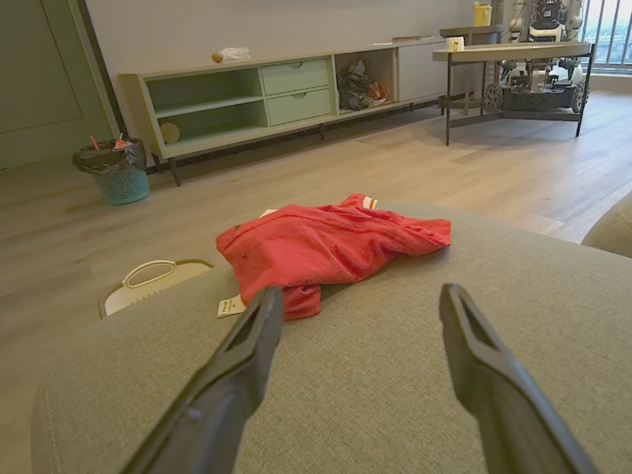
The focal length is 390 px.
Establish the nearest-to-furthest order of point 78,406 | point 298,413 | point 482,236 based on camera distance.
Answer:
point 298,413 < point 78,406 < point 482,236

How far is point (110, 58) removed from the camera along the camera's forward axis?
2.002 meters

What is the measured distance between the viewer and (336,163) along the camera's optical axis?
2.061m

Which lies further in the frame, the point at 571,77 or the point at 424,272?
the point at 571,77

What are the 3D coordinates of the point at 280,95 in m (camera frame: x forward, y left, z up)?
(2.130, 0.177, 0.736)

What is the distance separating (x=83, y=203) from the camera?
1.949 metres

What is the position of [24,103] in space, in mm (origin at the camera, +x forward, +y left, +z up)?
(2432, 1670, 766)

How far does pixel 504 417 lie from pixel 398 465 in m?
0.155

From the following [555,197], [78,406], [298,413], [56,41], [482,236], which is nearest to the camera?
[298,413]

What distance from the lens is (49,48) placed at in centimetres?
239.6

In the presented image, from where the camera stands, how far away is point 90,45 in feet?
6.420

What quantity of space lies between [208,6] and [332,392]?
7.784ft

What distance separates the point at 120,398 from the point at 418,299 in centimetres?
24.0

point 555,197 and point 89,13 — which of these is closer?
point 555,197

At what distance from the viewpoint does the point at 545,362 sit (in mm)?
234

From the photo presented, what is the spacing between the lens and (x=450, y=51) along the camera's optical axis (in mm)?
1955

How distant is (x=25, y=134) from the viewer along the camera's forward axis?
250.0 cm

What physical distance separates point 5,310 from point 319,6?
225.5cm

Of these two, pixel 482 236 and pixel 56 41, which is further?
pixel 56 41

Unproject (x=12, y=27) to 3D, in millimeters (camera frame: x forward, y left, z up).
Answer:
(2278, 1628, 1125)

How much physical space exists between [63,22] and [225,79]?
3.435 feet

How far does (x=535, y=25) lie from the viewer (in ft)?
8.011

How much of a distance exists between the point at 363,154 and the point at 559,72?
1674 mm
